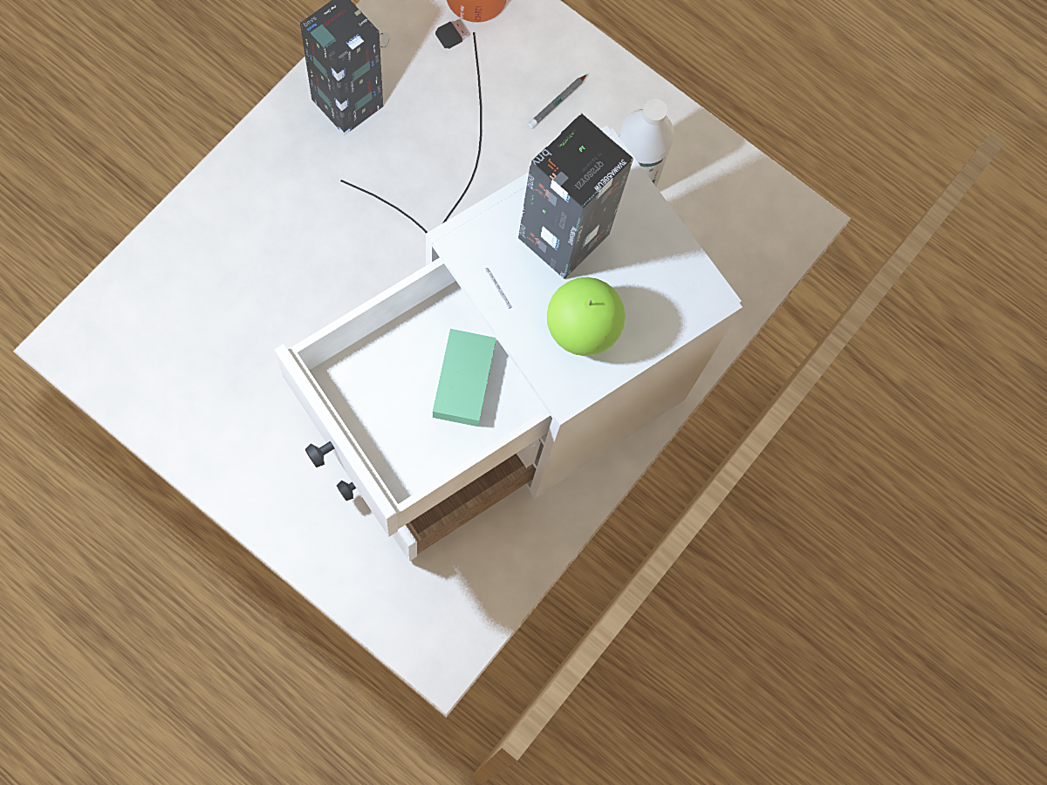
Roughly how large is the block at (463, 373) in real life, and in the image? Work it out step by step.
True size ≈ 10.5 cm
Edge pixels: (454, 421), (472, 333)
Size in the image = √((472 - 454)² + (421 - 333)²) = 90 px
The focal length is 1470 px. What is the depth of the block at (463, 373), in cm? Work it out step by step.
Depth = focal length · true size / size in the image = 1470 · 10.5 / 90 = 171.5 cm
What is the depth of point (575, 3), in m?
2.883
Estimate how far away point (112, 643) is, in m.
2.484
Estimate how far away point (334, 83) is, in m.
1.911
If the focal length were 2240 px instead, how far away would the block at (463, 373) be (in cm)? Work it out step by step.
Depth = focal length · true size / size in the image = 2240 · 10.5 / 90 = 261.3 cm
